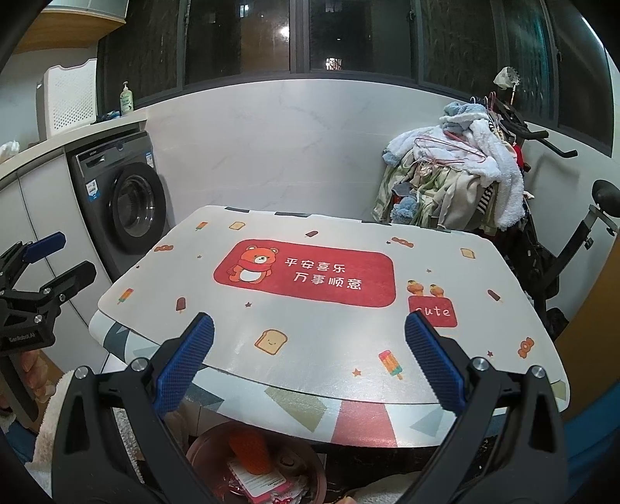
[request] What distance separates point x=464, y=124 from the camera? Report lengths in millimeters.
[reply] approx. 835 mm
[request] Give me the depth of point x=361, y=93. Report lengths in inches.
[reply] approx. 41.0 in
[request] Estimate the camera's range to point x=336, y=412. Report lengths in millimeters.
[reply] approx. 254 mm
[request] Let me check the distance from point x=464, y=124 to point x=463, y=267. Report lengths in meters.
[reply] approx. 0.796 m
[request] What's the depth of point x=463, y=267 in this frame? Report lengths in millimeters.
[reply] approx. 489 mm
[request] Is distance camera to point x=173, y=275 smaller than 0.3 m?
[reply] no
